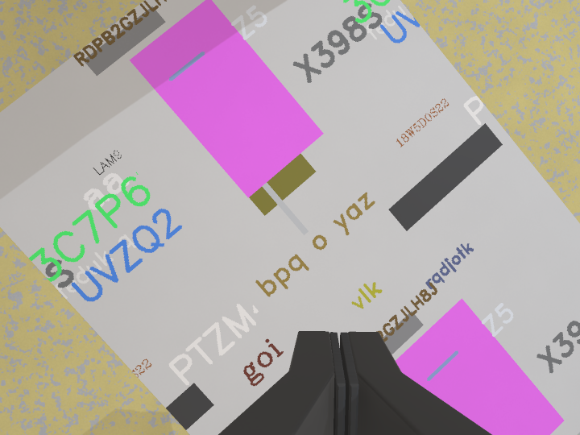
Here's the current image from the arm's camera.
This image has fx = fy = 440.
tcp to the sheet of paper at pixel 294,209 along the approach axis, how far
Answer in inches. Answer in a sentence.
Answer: The along-axis distance from the fingertips to the sheet of paper works out to 3.5 inches.
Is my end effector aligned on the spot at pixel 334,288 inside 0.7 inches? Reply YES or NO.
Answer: YES.
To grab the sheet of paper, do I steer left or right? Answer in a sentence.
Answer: With respect to the fingers, the sheet of paper is located on the left.
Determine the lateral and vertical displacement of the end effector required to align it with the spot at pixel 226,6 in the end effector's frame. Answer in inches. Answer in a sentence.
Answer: Relative to where the gripper currently aims, the spot at pixel 226,6 lies 1.8 inches left and 4.9 inches up.
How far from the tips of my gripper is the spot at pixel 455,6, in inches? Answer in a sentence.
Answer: The straight-line distance between the gripper tips and the spot at pixel 455,6 is 7.4 inches.
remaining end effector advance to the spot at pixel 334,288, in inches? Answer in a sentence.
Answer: Moving straight along its axis, the tool tip reaches the level of the spot at pixel 334,288 after 3.3 inches.
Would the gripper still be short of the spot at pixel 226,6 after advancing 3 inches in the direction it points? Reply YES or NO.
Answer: YES.
